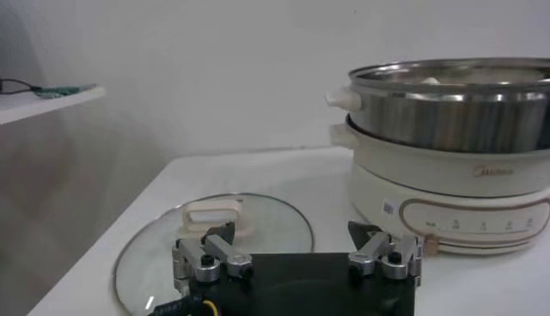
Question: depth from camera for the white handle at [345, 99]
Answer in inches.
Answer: Depth: 15.5 inches.

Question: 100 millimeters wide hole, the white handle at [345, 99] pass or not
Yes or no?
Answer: Yes

